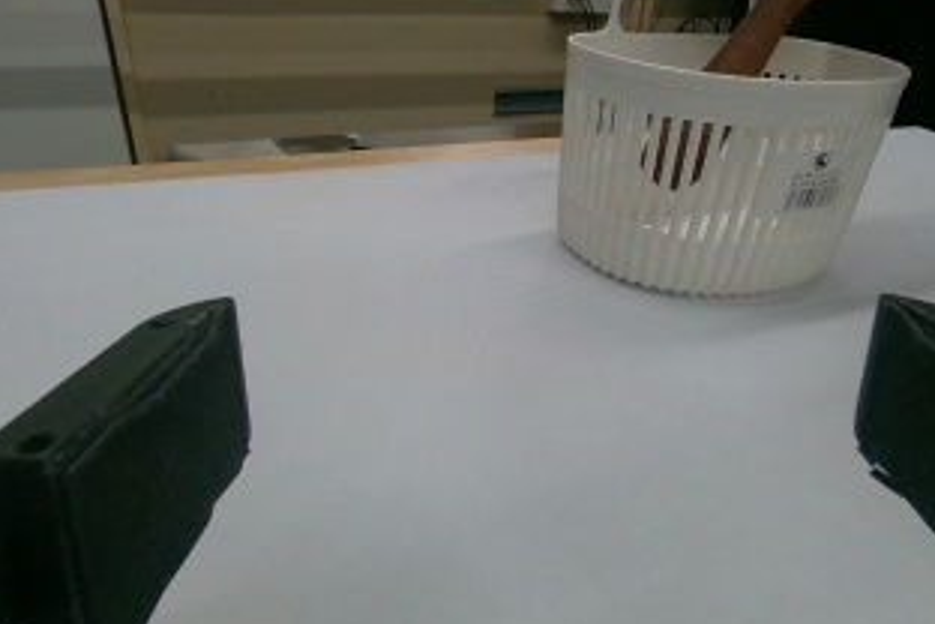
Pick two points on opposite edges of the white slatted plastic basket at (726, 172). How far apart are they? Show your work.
Physical size: about 15.5 cm
Edge pixels: (567, 51), (846, 228)
Size in the image = sqrt((846 - 567)^2 + (228 - 51)^2) = 330 px
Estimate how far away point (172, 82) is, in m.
1.286
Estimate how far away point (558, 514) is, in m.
0.187
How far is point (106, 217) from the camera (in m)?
0.341
